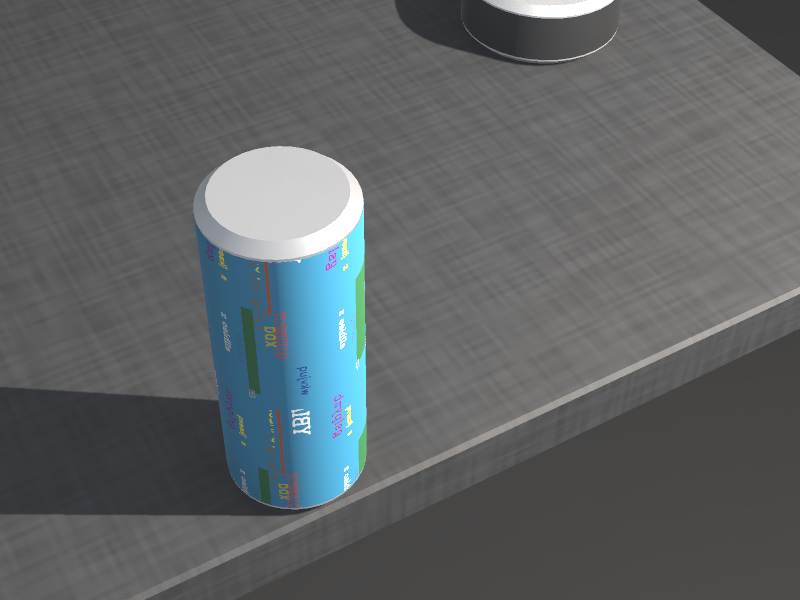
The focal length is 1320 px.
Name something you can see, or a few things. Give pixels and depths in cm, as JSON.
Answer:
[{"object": "can", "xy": [286, 321], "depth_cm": 41.1}]

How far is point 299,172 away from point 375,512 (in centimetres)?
15.3

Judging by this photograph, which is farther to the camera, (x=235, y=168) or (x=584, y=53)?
(x=584, y=53)

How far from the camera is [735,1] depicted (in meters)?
2.40

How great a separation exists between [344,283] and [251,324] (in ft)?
0.10

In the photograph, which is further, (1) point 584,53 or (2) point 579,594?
(2) point 579,594

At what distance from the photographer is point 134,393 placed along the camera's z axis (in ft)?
1.72

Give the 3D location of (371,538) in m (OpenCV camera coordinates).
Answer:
(-0.034, 0.285, 1.570)

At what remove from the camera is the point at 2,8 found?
0.72 metres

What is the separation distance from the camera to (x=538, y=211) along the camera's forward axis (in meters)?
0.60

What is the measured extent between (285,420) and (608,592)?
1.15 metres

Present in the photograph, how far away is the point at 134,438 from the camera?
0.51 metres

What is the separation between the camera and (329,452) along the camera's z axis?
1.523 ft

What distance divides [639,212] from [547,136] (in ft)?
0.22

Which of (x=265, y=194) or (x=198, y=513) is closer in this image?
(x=265, y=194)

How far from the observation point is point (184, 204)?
60.6cm

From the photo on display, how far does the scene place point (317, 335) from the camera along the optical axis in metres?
0.42

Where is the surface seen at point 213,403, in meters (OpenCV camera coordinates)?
(-0.074, 0.041, 0.522)
